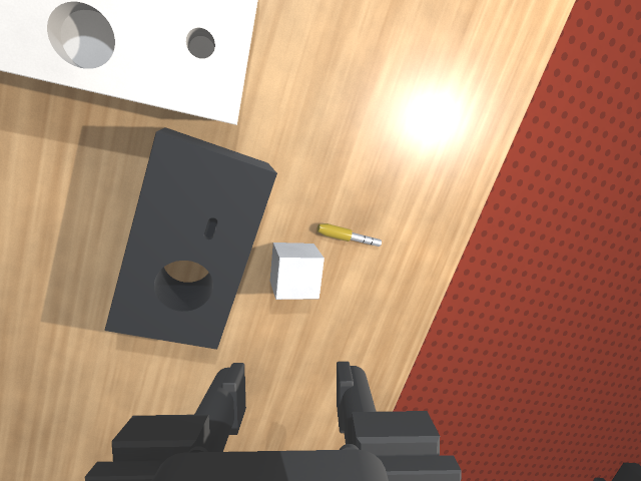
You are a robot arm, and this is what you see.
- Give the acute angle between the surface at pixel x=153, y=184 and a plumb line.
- 90 degrees
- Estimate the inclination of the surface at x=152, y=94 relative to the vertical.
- 90 degrees
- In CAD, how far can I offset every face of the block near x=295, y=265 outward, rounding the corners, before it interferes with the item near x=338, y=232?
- 1.1 cm
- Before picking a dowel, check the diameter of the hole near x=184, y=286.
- 3.7 cm
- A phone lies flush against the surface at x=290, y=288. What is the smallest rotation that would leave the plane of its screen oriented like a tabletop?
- 0 degrees
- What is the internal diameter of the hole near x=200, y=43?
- 1.5 cm
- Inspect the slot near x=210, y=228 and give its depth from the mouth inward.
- 0.5 cm
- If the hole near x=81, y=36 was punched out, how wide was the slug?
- 3.1 cm
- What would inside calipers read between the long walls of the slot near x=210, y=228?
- 0.6 cm
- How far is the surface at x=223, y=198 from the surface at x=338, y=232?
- 10.3 cm
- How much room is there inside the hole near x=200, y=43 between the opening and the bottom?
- 2.9 cm
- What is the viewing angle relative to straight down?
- 24 degrees
